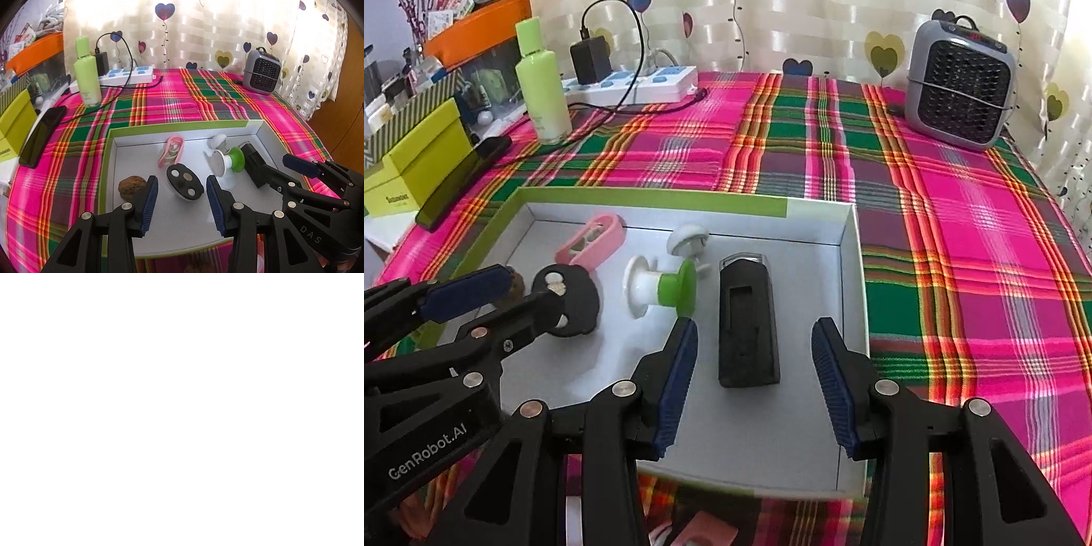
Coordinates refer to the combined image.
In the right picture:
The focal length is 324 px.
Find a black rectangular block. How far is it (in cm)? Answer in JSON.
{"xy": [747, 321], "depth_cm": 14.2}
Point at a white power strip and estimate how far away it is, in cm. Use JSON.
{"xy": [633, 85], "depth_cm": 35.3}
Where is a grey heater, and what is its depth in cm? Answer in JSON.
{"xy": [959, 92], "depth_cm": 24.7}
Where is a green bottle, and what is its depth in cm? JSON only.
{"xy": [541, 82], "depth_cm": 26.2}
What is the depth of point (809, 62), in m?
0.42
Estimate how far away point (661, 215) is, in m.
0.20
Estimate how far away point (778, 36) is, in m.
0.40
